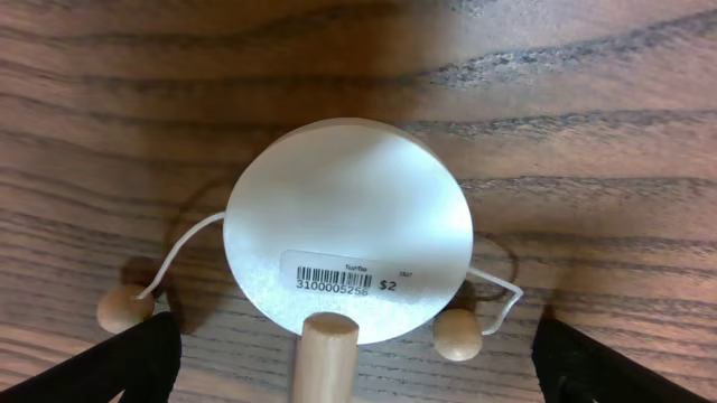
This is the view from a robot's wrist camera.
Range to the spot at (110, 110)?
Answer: ~7.5 cm
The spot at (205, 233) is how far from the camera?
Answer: ~8.8 cm
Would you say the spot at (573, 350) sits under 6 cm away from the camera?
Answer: No
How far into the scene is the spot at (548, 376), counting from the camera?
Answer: ~8.9 cm
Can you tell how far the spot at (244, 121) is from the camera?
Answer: ~7.5 cm
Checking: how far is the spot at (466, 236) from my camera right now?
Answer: ~7.4 cm
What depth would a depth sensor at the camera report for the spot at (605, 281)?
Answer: ~8.9 cm
